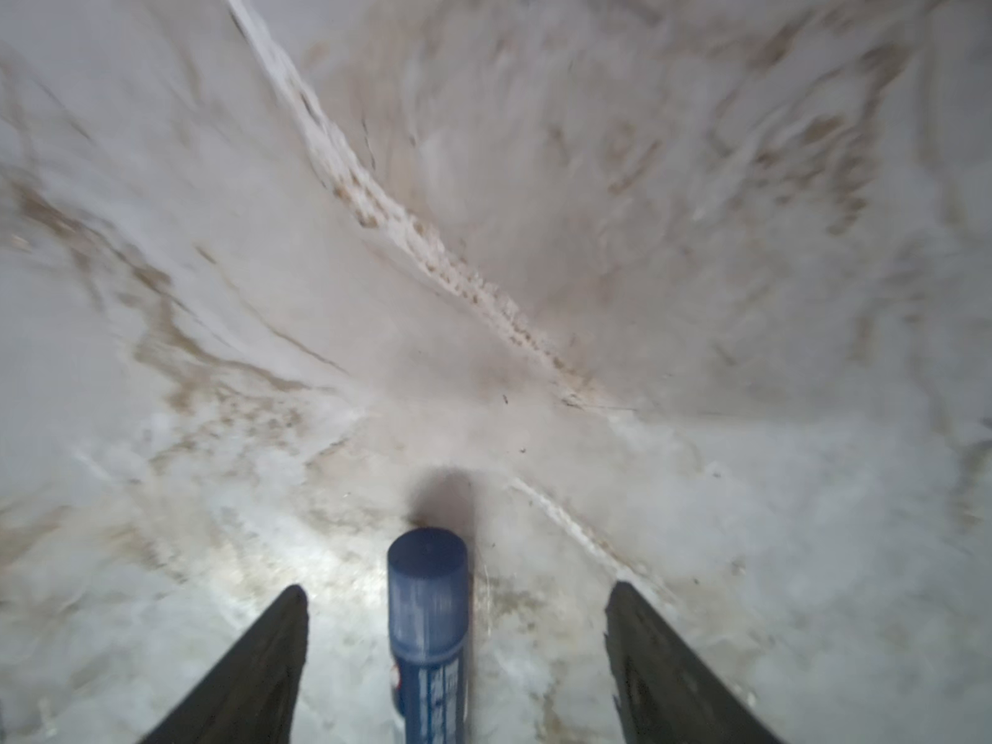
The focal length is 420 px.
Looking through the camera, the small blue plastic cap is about 127 mm away.
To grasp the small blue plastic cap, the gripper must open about 24 mm.
